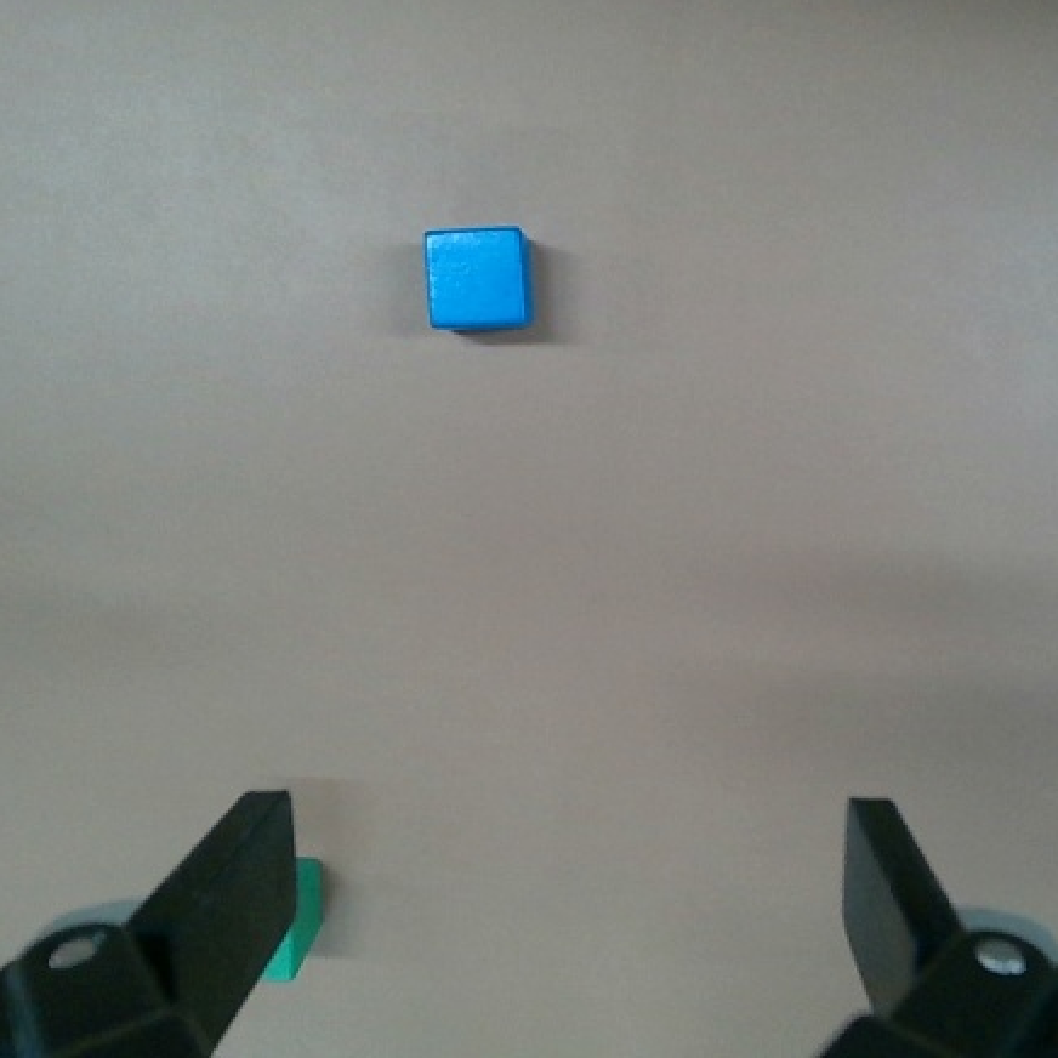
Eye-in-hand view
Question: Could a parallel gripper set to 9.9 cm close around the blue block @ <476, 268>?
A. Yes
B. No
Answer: A. Yes

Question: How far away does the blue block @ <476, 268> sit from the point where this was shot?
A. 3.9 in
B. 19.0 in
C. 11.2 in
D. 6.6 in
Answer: B. 19.0 in

